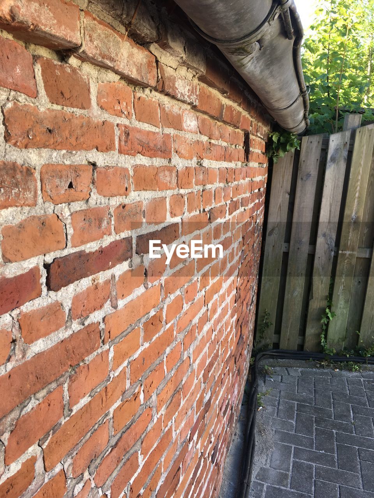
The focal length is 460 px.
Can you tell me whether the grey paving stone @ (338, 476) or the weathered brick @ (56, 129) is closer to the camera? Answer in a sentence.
The weathered brick is the nearer one.
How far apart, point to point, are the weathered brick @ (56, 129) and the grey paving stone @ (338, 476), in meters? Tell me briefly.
About 1.95 m apart.
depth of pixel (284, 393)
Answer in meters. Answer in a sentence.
Pixel (284, 393) sits about 2.63 m away.
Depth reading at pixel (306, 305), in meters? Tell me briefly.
Somewhere near 2.97 m.
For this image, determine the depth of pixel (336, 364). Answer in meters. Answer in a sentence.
It's roughly 2.90 m from the lens.
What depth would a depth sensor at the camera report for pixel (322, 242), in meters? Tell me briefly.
2.82 m, roughly.
